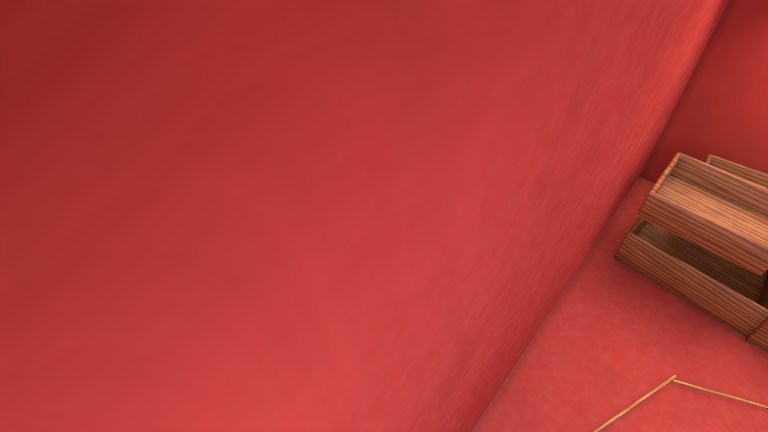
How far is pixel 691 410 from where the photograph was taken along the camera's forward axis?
7.100 feet

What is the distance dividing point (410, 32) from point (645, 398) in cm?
238.6

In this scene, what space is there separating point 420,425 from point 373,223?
771mm

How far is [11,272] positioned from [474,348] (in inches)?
41.16

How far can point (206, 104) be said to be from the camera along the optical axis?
21.8 centimetres

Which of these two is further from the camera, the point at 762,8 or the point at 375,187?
the point at 762,8

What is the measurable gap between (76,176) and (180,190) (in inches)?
1.90

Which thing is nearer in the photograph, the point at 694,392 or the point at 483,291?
the point at 483,291

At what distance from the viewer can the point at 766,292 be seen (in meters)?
2.451

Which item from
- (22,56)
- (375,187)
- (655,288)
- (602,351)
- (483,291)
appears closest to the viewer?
(22,56)

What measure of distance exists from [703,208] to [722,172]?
187mm

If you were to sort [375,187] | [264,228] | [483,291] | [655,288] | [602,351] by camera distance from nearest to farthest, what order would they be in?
1. [264,228]
2. [375,187]
3. [483,291]
4. [602,351]
5. [655,288]

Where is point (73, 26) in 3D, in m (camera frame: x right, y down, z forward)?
(-0.102, -0.062, 0.161)

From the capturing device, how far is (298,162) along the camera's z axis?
11.39 inches

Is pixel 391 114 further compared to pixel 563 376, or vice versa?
pixel 563 376

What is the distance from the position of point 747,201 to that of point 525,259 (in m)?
1.869

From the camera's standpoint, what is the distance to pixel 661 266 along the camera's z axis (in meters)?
2.520

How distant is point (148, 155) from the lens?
206mm

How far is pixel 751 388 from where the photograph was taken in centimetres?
222.6

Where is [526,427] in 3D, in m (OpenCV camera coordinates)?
(0.616, 0.914, 2.125)

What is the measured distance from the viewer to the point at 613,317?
8.121 ft

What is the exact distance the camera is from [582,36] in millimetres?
637

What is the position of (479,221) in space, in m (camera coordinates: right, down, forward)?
(0.128, 0.007, 0.660)
